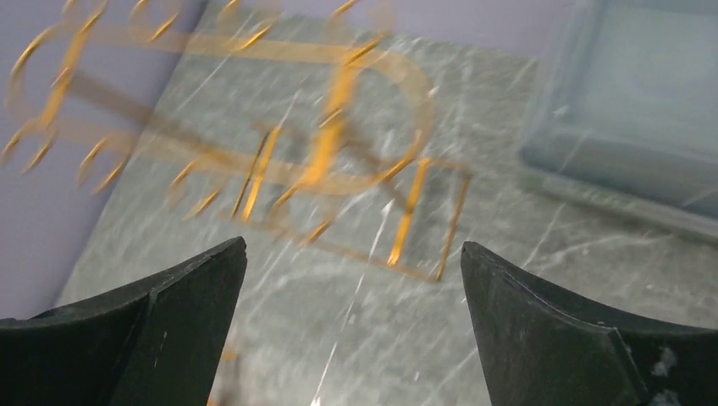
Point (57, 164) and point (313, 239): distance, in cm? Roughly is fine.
45 centimeters.

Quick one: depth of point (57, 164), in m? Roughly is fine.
0.60 meters.

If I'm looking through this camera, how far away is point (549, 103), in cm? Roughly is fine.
32 centimeters.

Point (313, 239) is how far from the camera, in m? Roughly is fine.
0.55 meters.

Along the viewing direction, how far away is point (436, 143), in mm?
542 millimeters.

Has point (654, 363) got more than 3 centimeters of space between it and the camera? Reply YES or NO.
YES.

